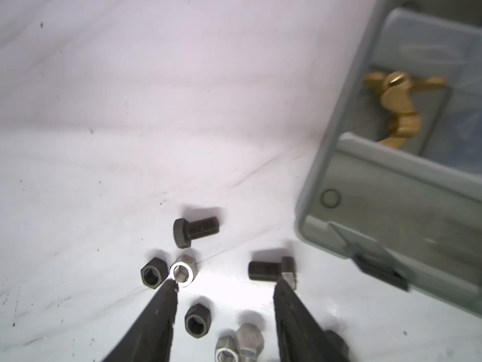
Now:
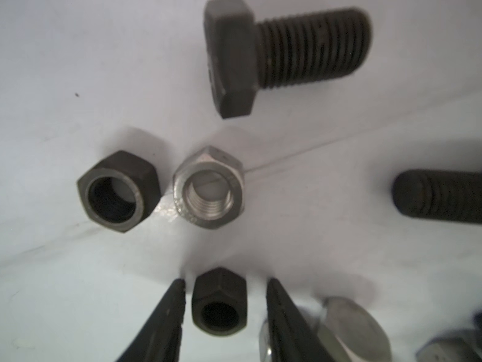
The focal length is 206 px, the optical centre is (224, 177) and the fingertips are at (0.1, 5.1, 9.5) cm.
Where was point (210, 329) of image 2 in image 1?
[190, 333]
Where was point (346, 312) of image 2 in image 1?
[247, 328]
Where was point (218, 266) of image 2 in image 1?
[194, 304]
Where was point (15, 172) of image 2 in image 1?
[119, 266]
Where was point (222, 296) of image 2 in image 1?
[194, 315]
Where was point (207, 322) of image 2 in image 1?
[191, 330]
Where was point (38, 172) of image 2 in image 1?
[127, 266]
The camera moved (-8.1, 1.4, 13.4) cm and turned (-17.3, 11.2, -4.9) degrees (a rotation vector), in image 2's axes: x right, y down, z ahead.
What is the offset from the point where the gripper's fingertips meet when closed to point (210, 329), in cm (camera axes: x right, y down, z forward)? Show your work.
Match in image 1: (190, 333)
Lens distortion: small, but non-square pixels can throw off triangulation
Depth by eye ≈ 8.9 cm
Right of the camera ≈ -0.6 cm
Down from the camera ≈ 6.2 cm
Offset = (right, down, depth) - fingertips = (-0.6, 6.2, 8.9) - (0.1, 5.1, 9.5) = (-0.7, 1.1, -0.6) cm
Would closing now pinch that exact spot? yes
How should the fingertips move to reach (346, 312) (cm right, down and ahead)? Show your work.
Match in image 1: (247, 328)
Lens distortion: small
With the camera's turn undone = (247, 328) rotated by (17.3, -11.2, 4.9) degrees = (197, 247)
Disparity in x = 197 - 346 = -149 px
Pixels from centre = 197 - 224 = -27 px
Depth = (focal length × move right - pixels from centre × move ahead) / disparity = (206 × (-8.1) - (-27) × 13.4) / (-149) = (-1668.6 - (-361.8)) / (-149) = -1306.8 / (-149) = 8.8 cm
Right of the camera ≈ 5.2 cm
Down from the camera ≈ 5.4 cm
Offset = (right, down, depth) - fingertips = (5.2, 5.4, 8.8) - (0.1, 5.1, 9.5) = (5.1, 0.3, -0.7) cm
Would closing now pinch that exact spot? no
